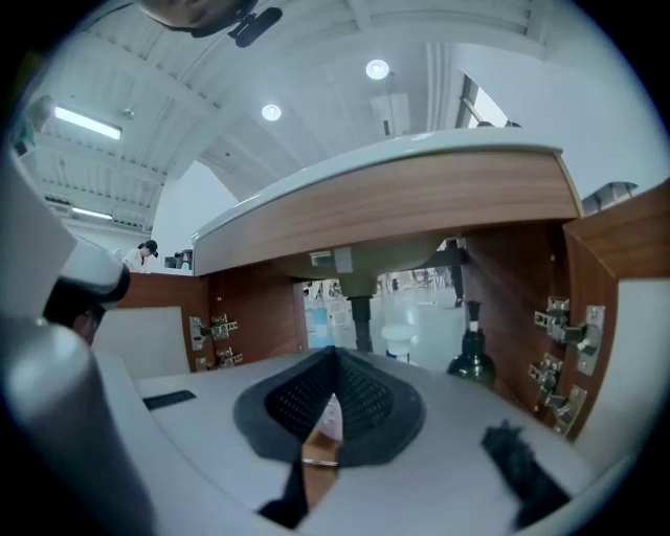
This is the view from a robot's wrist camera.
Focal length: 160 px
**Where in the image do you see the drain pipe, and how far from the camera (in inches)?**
(361, 320), 11.6 inches

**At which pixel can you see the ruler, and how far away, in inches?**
ruler not found

